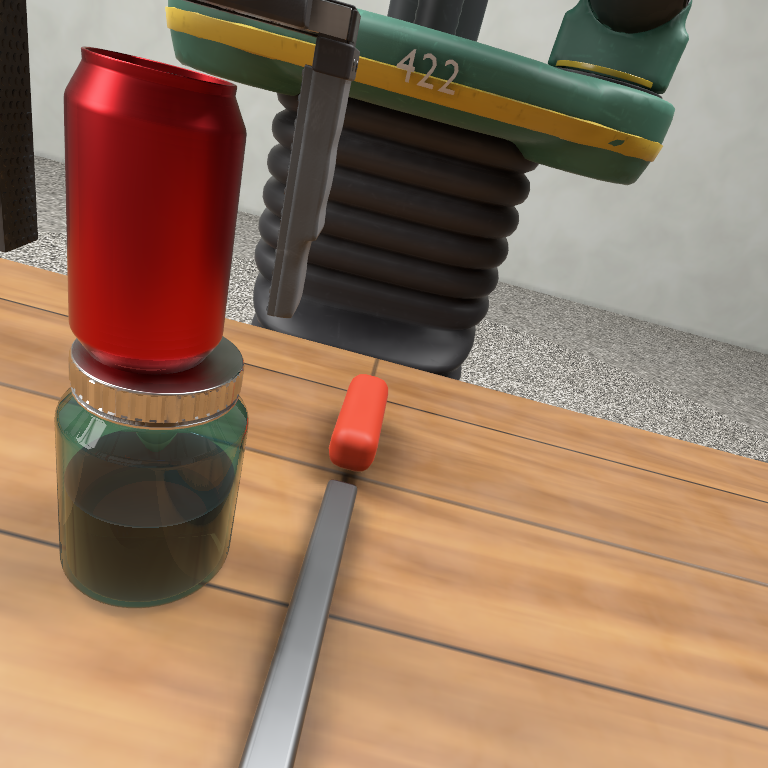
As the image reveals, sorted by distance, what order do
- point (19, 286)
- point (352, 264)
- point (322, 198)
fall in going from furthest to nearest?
1. point (352, 264)
2. point (19, 286)
3. point (322, 198)

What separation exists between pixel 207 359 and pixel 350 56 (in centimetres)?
14.7

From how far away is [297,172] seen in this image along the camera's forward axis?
0.214 m

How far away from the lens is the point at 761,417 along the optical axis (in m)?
3.207

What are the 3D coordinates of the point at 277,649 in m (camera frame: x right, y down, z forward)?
(-0.052, 0.129, 0.271)

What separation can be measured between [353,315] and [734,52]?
4272 mm

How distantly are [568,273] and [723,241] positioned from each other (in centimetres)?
112.1

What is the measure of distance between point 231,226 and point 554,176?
4.302 meters

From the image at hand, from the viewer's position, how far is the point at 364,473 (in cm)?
43.7

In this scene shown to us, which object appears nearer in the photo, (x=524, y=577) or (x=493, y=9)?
(x=524, y=577)

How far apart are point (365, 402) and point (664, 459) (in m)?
0.343

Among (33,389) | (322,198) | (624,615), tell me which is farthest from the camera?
(33,389)

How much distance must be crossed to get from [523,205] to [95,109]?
4.333 metres

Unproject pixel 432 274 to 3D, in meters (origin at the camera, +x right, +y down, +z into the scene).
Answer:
(0.060, -0.135, 0.685)

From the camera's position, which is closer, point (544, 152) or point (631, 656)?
point (631, 656)

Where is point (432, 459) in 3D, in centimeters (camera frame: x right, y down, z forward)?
(4.1, 6.5, 47.7)

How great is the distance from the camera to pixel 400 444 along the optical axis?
1.591ft

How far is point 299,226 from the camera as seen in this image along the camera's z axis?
22.4 cm

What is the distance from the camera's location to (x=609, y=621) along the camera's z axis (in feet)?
1.190

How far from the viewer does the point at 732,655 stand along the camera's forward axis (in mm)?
363

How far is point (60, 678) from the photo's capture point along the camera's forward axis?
251 mm

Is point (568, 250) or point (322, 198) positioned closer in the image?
point (322, 198)

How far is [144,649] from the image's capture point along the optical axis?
272 mm
